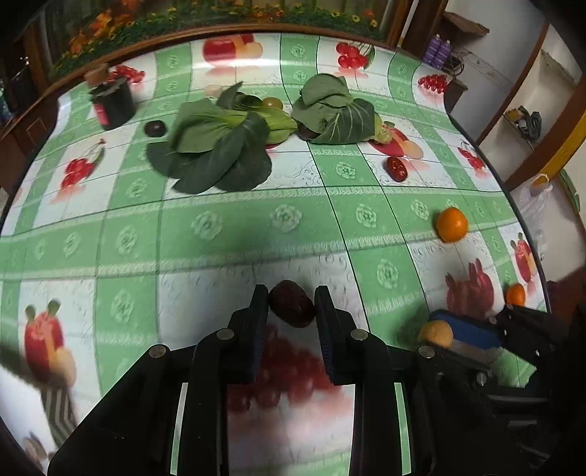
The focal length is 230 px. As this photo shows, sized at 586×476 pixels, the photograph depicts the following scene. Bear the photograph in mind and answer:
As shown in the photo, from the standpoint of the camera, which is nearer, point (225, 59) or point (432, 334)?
point (432, 334)

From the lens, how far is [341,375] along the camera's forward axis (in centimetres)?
6.7

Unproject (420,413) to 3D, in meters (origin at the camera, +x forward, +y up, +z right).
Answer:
(0.044, -0.052, 0.039)

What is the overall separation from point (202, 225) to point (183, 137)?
0.253 ft

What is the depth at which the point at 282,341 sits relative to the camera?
0.421ft

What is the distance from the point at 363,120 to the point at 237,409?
0.260 m

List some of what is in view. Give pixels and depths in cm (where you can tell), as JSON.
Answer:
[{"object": "dark jar", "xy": [112, 103]}, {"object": "fruit-print tablecloth", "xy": [220, 227], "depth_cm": 15.8}, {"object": "dark red date", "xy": [292, 309], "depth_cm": 11.0}, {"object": "greenish fruit", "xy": [273, 103], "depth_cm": 21.0}, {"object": "dark round fruit", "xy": [155, 128], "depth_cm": 18.7}]

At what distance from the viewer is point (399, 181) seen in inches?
8.32

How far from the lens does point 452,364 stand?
54 mm

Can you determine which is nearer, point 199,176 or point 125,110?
point 199,176

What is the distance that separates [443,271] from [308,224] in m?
0.131

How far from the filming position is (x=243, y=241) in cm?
15.6

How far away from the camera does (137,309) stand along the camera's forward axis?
0.122 metres

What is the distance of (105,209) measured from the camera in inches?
5.93

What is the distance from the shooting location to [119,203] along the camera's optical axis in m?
0.155

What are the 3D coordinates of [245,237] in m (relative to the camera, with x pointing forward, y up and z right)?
(0.158, 0.001, -0.032)

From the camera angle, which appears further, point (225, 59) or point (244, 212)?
point (225, 59)

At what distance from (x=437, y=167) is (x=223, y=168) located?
260 millimetres
